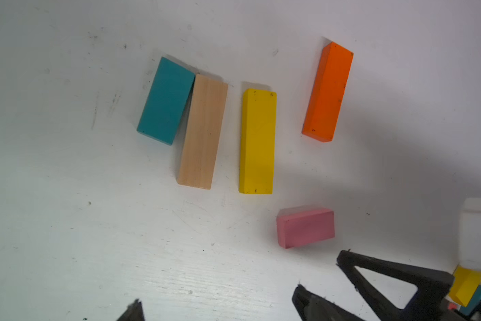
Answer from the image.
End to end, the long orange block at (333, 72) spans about 9.1 cm.
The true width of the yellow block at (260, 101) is 3.1 cm.
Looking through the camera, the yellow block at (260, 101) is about 20.9 cm away.
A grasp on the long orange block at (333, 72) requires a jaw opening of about 3.2 cm.
